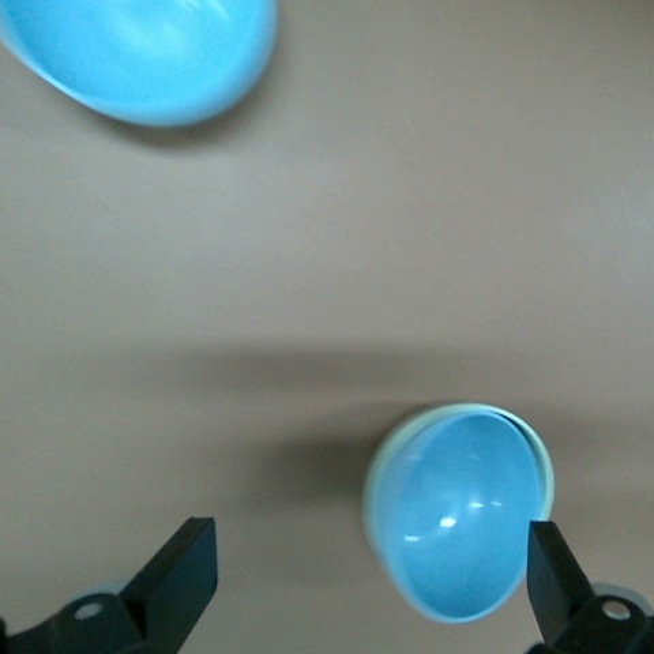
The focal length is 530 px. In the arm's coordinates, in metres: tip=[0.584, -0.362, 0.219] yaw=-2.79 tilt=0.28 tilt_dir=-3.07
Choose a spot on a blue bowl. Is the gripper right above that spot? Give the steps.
Blue bowl: at (147, 61)
Going straight down, the gripper lands at: (308, 373)
Gap right in the image ≈ -0.086 m
Gap up in the image ≈ 0.201 m
Image right, in the arm's axes = (cos(yaw), sin(yaw)) = (cos(-2.79), sin(-2.79)) = (-0.939, -0.344)
Image up, in the arm's axes = (-sin(yaw), cos(yaw)) = (0.344, -0.939)
Move = gap right × image right + gap up × image up = -0.086 × (-0.939, -0.344) + 0.201 × (0.344, -0.939) = (0.150, -0.159) m
New position = tip + move = (0.584, -0.362) + (0.150, -0.159) = (0.734, -0.521) m
Length of the move = √(0.150² + (-0.159)²) = 0.219 m
Lined up (within 0.02 m)? 0.219 ≥ 0.02, so no
